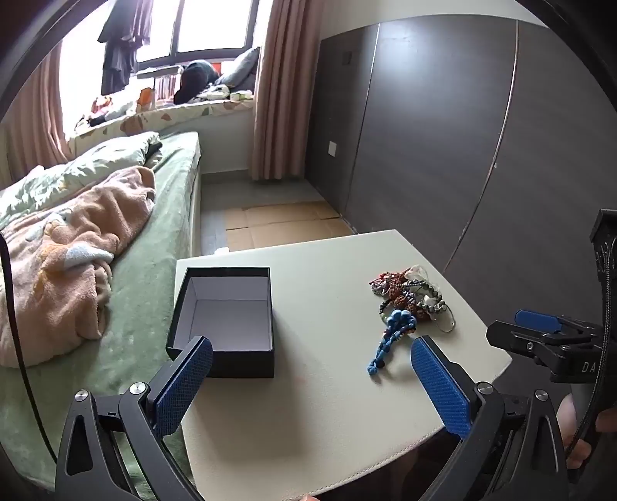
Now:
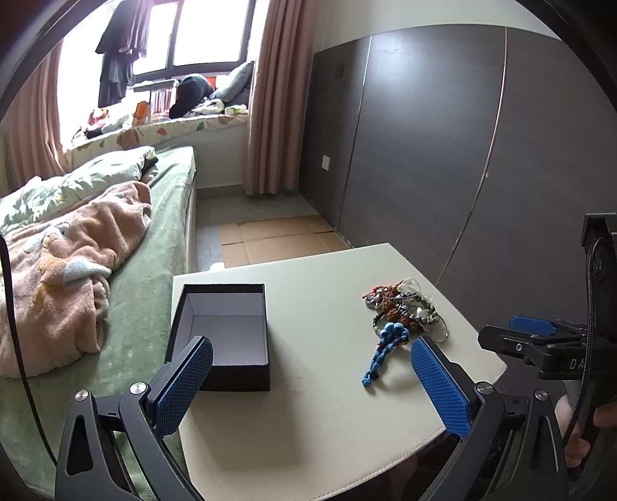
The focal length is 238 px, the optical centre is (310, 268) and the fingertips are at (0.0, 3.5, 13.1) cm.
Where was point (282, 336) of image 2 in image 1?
[287, 322]
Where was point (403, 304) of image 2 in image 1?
[410, 291]
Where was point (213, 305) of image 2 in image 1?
[217, 289]
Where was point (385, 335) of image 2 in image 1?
[392, 322]
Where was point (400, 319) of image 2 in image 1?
[407, 306]
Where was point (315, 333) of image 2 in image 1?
[321, 319]
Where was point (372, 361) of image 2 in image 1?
[378, 349]
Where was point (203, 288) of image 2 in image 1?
[207, 272]
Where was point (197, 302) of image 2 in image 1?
[201, 286]
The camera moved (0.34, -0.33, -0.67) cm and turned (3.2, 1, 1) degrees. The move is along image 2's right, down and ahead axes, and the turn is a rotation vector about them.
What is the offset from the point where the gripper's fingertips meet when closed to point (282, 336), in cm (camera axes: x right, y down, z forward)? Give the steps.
Match in image 1: (287, 322)
Lens distortion: small
Without the rotation = (287, 322) rotated by (-3.2, -1, -1) degrees = (284, 337)
Parallax in x = 284 - 282 = 2 px, too small to triangulate
Depth by eye ≈ 29.5 cm
Right of the camera ≈ -3.6 cm
Down from the camera ≈ 8.8 cm
From the fingertips = (right, down, depth) - fingertips = (-3.6, 8.8, 29.5) - (0.0, 3.5, 13.1) = (-3.6, 5.3, 16.4) cm
Between the fingers? no
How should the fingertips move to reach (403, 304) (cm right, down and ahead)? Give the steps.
Match in image 1: (410, 291)
Lens distortion: small
Without the rotation = (410, 291) rotated by (-3.2, -1, -1) degrees = (406, 303)
Parallax in x = 406 - 403 = 3 px, too small to triangulate
Depth by eye ≈ 33.7 cm
Right of the camera ≈ 14.0 cm
Down from the camera ≈ 5.5 cm
From the fingertips = (right, down, depth) - fingertips = (14.0, 5.5, 33.7) - (0.0, 3.5, 13.1) = (14.0, 2.0, 20.6) cm
Between the fingers? no
